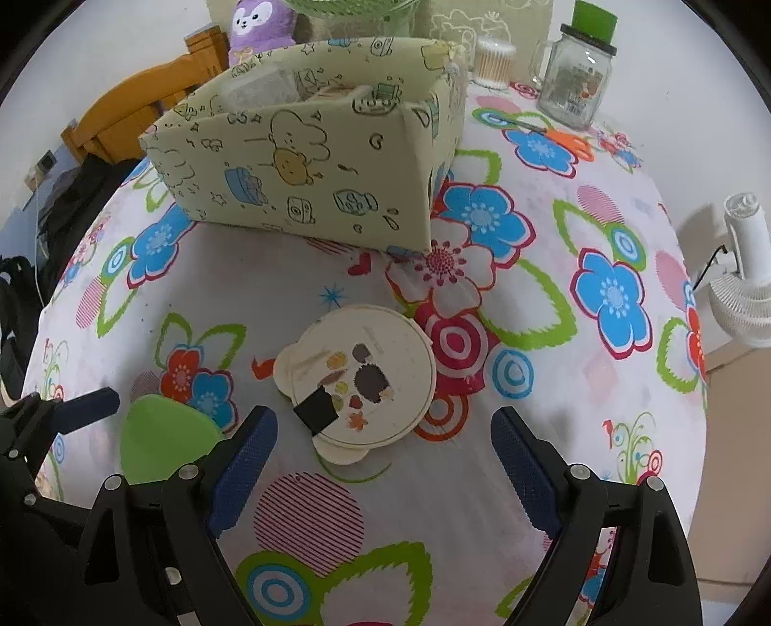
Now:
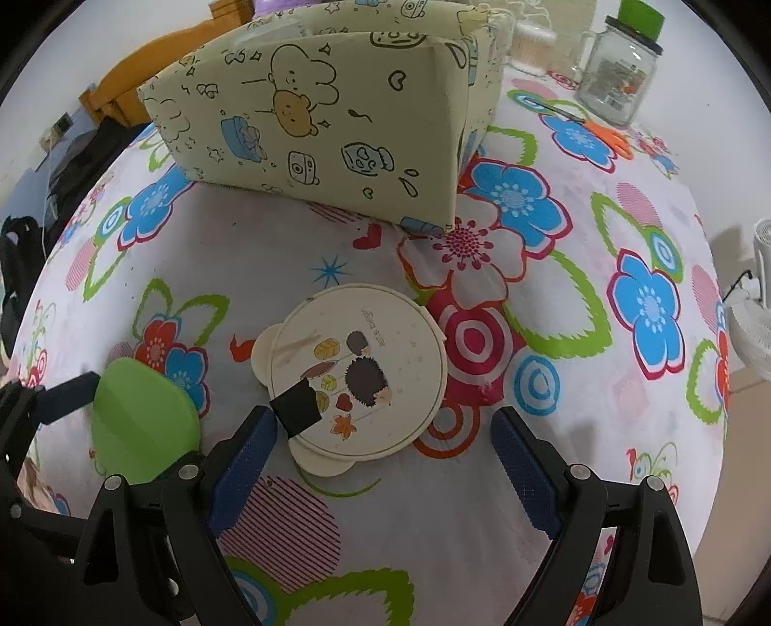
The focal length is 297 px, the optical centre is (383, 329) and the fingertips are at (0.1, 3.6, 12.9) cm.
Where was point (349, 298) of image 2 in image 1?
[351, 318]
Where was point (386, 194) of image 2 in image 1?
[373, 230]
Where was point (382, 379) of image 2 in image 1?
[384, 380]
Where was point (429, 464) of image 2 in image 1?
[430, 447]
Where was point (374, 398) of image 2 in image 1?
[380, 396]
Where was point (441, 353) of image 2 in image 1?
[429, 355]
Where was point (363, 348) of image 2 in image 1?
[366, 357]
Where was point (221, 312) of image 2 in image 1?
[240, 338]
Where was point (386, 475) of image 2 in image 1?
[395, 458]
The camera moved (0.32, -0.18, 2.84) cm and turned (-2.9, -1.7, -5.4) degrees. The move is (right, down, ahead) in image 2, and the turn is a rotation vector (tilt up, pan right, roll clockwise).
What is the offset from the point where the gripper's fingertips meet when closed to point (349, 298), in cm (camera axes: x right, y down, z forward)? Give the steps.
Match in image 1: (351, 318)
Lens distortion: small
Corrected for the turn = (351, 318) rotated by (2.9, 1.7, 5.4) degrees = (362, 300)
Parallax in x = 362 − 349 = 13 px
Pixels from centre = 362 − 383 = -21 px
Depth = (focal length × move right − pixels from centre × move ahead) / parallax = (297 × 0.32 − (-21) × 2.84) / 13 = (95.04 − (-59.64)) / 13 = 154.68 / 13 = 11.9 cm
Right of the camera = (x − centre x) × depth / focal length = (349 − 383) × 11.9 / 297 = -1.4 cm
Down from the camera = (y − centre y) × depth / focal length = (298 − 329) × 11.9 / 297 = -1.2 cm
Offset = (right, down, depth) − fingertips = (-1.4, -1.2, 11.9) − (0.1, 3.6, 12.9) = (-1.5, -4.8, -1.0) cm
If I closed now, would that point be between the fingertips? no
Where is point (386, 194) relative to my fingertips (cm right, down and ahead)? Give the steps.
Match in image 1: (373, 230)
Lens distortion: too large to triangulate
Estimated depth ≈ 12.1 cm
Right of the camera ≈ 0.1 cm
Down from the camera ≈ -5.9 cm
Offset = (right, down, depth) − fingertips = (0.1, -5.9, 12.1) − (0.1, 3.6, 12.9) = (0.0, -9.5, -0.8) cm
If I closed now, would that point be between the fingertips? no
